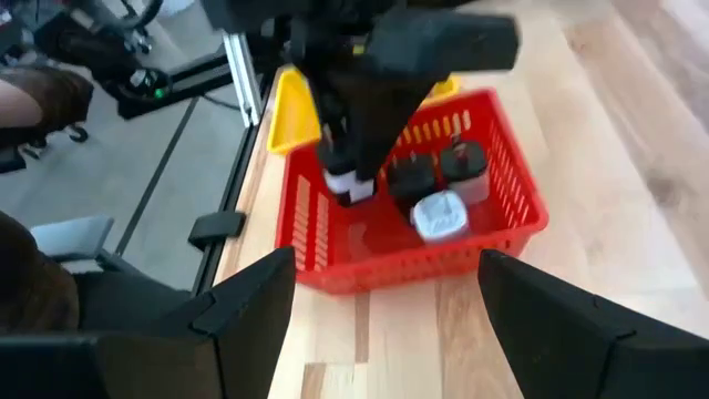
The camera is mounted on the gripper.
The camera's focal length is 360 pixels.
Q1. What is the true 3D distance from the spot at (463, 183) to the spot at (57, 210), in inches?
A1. 116.9 in.

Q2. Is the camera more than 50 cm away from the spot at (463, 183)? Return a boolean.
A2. False

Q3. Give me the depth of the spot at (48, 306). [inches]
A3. 23.8 in.

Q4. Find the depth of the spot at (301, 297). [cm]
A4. 26.4 cm.

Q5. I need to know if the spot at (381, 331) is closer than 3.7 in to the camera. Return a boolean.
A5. False

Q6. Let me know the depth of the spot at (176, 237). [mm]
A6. 1734 mm.

